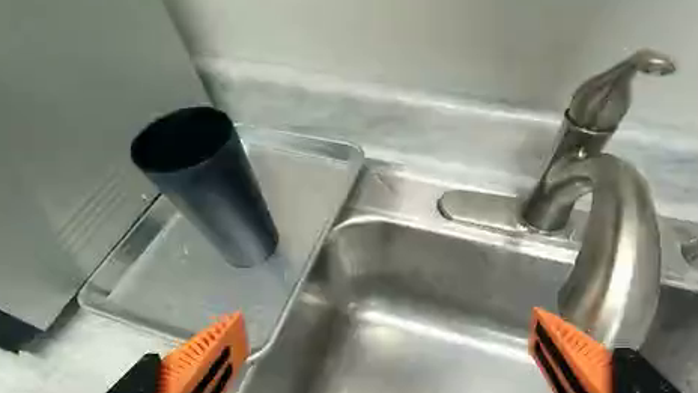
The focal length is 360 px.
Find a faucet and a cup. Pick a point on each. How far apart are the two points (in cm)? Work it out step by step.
Faucet: pixel (617, 244), depth ≈ 20.4 cm
Cup: pixel (209, 184), depth ≈ 31.4 cm
Offset across the image ≈ 28.9 cm
Depth offset = 31.4 - 20.4 = 11.0 cm
Straight-line distance = √(offset across the image² + depth offset²) = √(28.9² + 11.0²) = 30.9 cm
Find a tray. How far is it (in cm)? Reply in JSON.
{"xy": [327, 146], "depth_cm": 52.8}
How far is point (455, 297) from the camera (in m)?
0.549
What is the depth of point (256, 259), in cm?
42.5
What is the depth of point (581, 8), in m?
0.360
